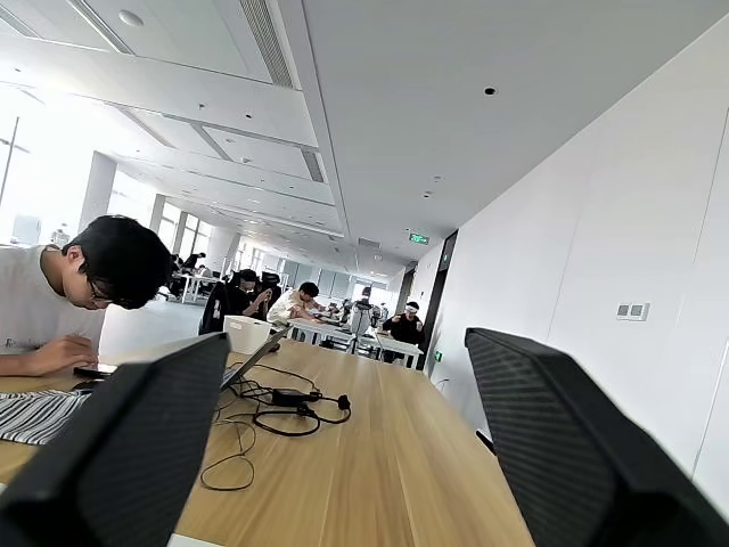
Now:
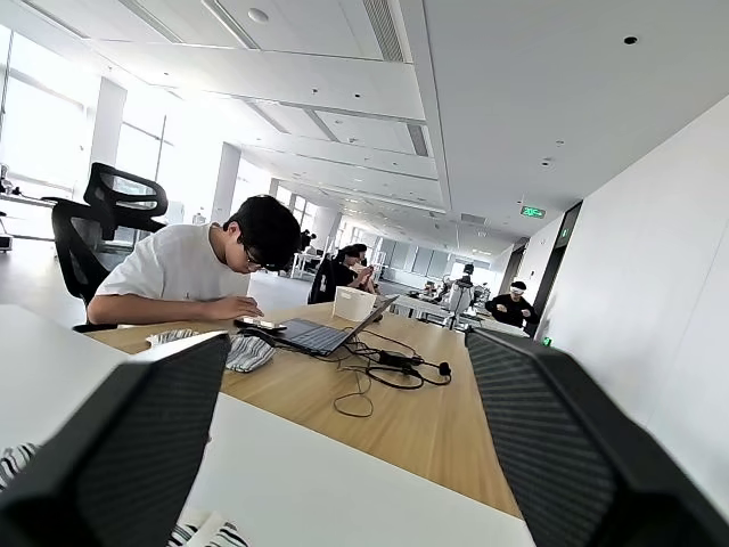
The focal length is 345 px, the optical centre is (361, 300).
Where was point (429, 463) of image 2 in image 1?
[321, 537]
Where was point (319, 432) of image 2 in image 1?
hidden
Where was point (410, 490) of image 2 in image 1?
out of view
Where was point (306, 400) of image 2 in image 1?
hidden
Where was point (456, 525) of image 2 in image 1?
out of view
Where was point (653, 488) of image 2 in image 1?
on the gripper
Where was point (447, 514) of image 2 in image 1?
out of view
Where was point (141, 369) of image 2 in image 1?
on the gripper
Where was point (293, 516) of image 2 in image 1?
out of view
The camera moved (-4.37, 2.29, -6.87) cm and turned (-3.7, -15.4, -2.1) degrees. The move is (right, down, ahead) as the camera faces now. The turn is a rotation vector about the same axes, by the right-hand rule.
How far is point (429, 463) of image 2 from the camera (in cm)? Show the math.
Match in image 1: (321, 537)
Lens distortion: small
With the camera's turn undone = (321, 537) rotated by (3.7, 15.4, 2.1) degrees = (406, 506)
Shift in y = 506 - 463 = 43 px
Pixels from centre = 506 - 300 = 206 px
Depth = (focal length * move down - pixels from centre * move ahead) / shift = (345 * 2.29 - 206 * (-6.87)) / 43 = (790.05 - (-1415.22)) / 43 = 2205.27 / 43 = 51.3 cm
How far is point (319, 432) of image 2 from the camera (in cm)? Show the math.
Match in image 1: hidden, so can't triangulate
Depth ≈ 52.7 cm
